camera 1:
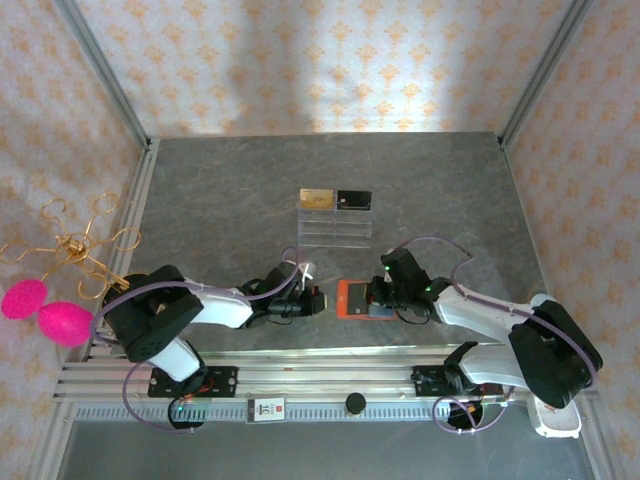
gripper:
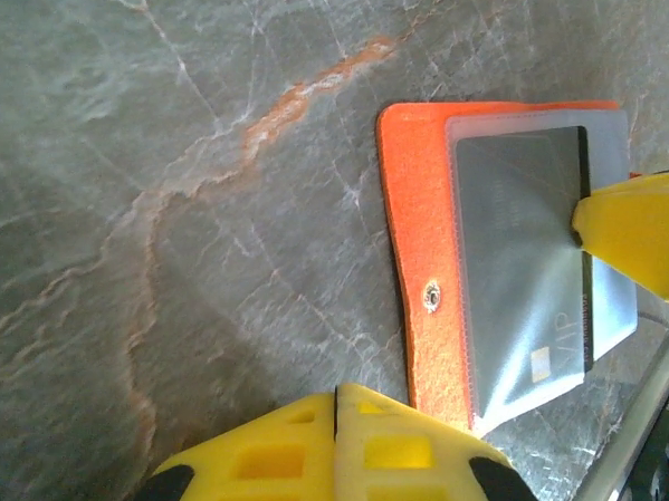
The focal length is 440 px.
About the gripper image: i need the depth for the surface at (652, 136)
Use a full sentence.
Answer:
The estimated depth of the surface at (652, 136) from the camera is 276 mm.
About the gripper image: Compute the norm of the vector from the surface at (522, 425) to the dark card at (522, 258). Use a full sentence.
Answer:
The surface at (522, 425) and the dark card at (522, 258) are 68 mm apart.
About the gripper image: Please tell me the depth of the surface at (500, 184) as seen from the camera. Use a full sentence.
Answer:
In camera coordinates, the surface at (500, 184) has a depth of 132 mm.
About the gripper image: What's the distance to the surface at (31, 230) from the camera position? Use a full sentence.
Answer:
Relative to the camera, the surface at (31, 230) sits at a depth of 62 mm.
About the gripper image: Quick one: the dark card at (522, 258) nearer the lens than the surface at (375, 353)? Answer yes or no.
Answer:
No.
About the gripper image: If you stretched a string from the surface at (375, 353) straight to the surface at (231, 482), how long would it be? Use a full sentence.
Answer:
Taking depth into account, the surface at (375, 353) and the surface at (231, 482) are 56 mm apart.
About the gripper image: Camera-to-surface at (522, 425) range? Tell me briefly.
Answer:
The surface at (522, 425) sits 162 mm from the camera.
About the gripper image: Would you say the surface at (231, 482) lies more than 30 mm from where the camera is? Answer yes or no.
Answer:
Yes.
